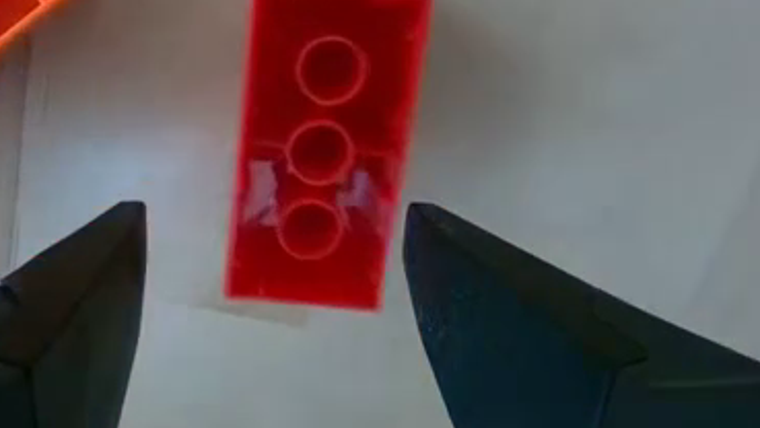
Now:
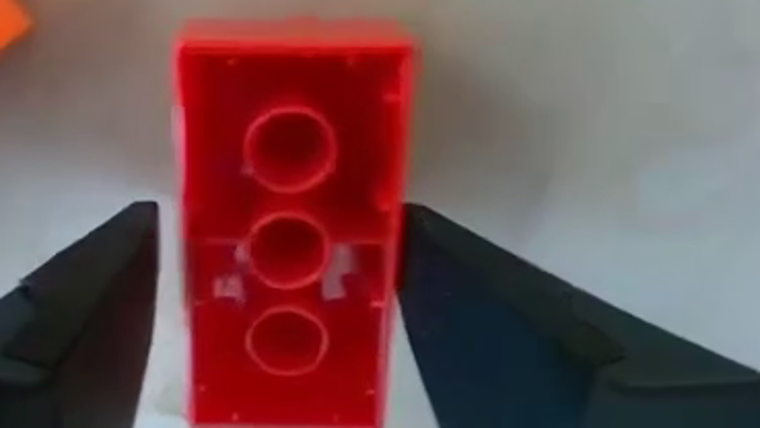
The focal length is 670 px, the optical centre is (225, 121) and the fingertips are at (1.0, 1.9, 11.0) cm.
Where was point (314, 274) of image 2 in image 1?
[338, 174]
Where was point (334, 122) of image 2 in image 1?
[366, 51]
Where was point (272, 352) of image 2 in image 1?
[295, 240]
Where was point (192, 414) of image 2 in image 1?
[227, 288]
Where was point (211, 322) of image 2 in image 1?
[250, 210]
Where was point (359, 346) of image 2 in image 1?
[365, 240]
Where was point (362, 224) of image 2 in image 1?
[378, 141]
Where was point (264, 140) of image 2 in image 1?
[311, 62]
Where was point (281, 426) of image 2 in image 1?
[297, 301]
